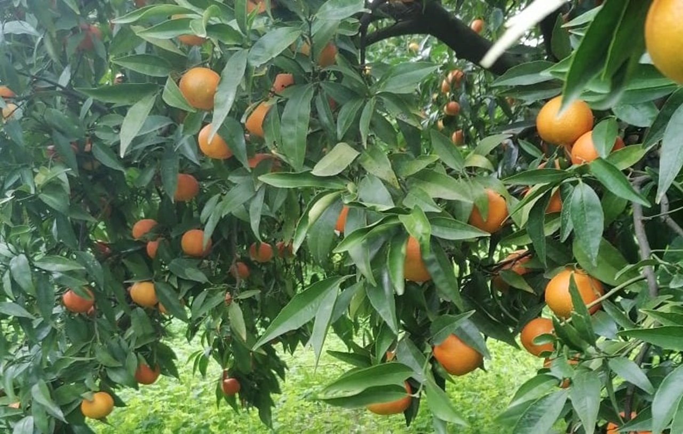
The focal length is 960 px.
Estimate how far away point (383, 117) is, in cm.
113.8
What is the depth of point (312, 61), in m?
1.07
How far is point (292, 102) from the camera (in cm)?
105.9
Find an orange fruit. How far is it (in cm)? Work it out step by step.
Location: (563, 294)
Edge pixels: (546, 298), (601, 283)
Apparent span = √((601 - 546)² + (298 - 283)²) = 57 px
Real span ≈ 6.2 cm
Distance from the camera = focal length × real span / apparent span = 960 × 6.2 / 57 = 104.4 cm
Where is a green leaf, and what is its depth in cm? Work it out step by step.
Location: (300, 309)
Edge pixels: (253, 348), (350, 276)
Apparent span = √((350 - 253)² + (348 - 276)²) = 121 px
Real span ≈ 12.2 cm
Distance from the camera = focal length × real span / apparent span = 960 × 12.2 / 121 = 96.8 cm
